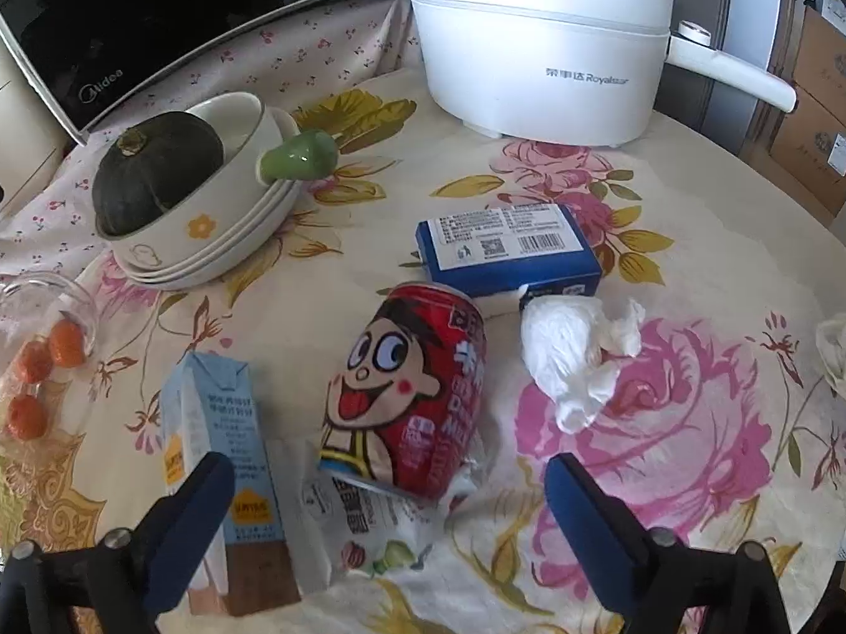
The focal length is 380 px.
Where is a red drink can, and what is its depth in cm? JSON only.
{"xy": [402, 406], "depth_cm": 13.4}
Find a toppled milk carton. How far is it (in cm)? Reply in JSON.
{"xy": [242, 575], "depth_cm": 11.9}
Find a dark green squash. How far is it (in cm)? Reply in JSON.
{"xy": [159, 162], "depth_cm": 18.2}
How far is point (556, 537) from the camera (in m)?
0.145
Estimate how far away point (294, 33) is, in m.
0.273
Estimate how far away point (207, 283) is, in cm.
25.0
